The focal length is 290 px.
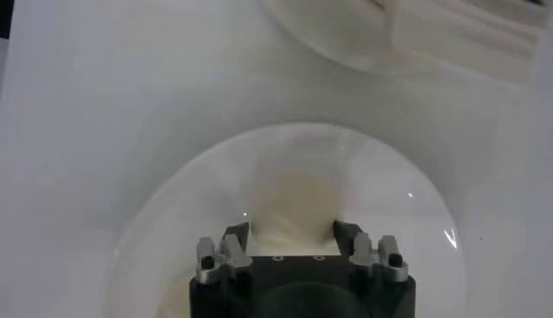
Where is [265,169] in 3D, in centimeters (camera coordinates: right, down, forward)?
(-1.0, 0.4, 22.8)

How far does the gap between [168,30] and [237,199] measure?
14.3 cm

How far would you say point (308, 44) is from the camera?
241mm

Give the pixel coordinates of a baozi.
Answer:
(298, 208)

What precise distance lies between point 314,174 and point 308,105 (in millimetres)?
61

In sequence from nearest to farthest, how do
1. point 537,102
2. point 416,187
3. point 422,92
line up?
point 416,187 < point 422,92 < point 537,102

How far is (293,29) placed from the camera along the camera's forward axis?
23.6cm

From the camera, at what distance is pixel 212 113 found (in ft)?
0.760

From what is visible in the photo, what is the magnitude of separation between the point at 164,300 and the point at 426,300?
9.29 inches

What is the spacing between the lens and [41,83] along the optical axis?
205 mm

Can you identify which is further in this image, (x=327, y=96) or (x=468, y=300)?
(x=468, y=300)

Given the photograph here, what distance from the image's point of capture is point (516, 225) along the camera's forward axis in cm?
30.6

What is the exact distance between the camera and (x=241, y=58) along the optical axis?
23.5 cm

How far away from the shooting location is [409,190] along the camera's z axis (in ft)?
0.814

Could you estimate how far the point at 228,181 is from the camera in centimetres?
22.3

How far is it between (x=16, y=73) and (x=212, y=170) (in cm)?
15.5

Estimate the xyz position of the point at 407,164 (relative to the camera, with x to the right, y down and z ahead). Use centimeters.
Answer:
(11.0, 0.0, 24.3)

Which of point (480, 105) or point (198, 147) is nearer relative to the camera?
point (198, 147)
